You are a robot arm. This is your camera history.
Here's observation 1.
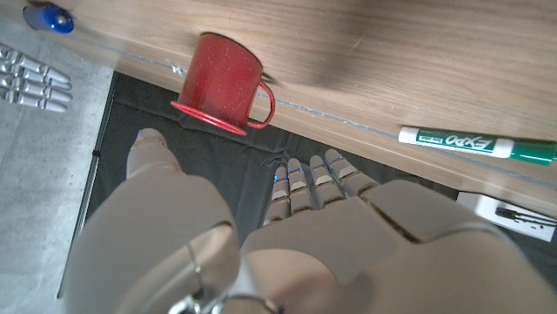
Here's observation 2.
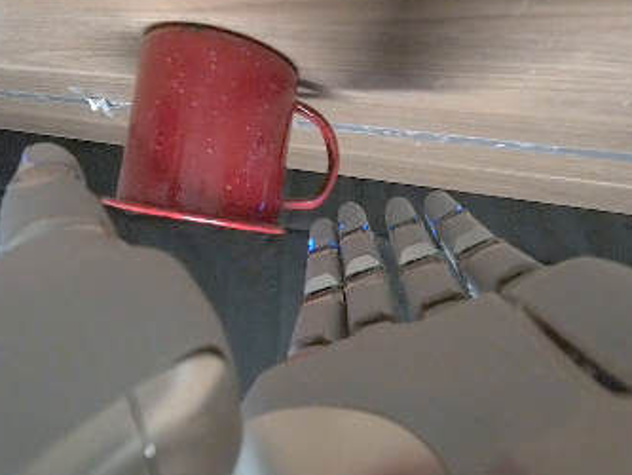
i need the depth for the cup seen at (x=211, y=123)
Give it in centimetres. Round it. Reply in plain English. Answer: It's 18 cm away.
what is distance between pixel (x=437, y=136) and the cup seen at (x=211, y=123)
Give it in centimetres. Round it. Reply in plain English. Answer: Roughly 17 cm in a straight line.
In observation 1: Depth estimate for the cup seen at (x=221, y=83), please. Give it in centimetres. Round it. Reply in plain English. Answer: It's roughly 20 cm from the lens.
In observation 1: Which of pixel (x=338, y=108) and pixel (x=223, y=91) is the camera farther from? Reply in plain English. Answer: Farther: pixel (x=338, y=108)
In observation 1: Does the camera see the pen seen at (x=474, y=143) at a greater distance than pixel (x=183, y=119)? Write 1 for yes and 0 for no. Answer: 0
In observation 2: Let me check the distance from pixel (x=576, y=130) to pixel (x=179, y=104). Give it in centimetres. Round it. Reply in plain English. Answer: About 21 cm.
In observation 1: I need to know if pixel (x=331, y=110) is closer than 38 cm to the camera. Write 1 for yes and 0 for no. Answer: 1
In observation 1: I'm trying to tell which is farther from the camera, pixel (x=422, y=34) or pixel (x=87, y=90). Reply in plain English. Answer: pixel (x=87, y=90)
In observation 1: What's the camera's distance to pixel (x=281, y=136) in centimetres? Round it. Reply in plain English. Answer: About 60 cm.
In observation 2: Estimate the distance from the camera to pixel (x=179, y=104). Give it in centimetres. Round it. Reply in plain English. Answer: About 18 cm from the camera.
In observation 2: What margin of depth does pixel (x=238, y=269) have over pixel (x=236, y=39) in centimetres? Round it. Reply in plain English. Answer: Around 45 cm deeper.
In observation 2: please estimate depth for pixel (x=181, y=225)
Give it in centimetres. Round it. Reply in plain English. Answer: I'd estimate 67 cm.
